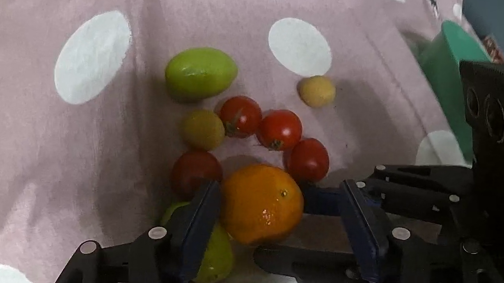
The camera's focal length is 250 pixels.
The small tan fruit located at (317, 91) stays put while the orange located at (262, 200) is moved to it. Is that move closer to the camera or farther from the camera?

farther

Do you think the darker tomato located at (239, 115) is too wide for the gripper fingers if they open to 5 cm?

No

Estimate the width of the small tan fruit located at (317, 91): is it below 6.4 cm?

Yes

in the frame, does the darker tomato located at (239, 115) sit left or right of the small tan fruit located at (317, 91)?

left

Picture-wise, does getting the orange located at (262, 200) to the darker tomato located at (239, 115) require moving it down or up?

up

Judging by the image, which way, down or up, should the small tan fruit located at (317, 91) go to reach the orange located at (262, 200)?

down

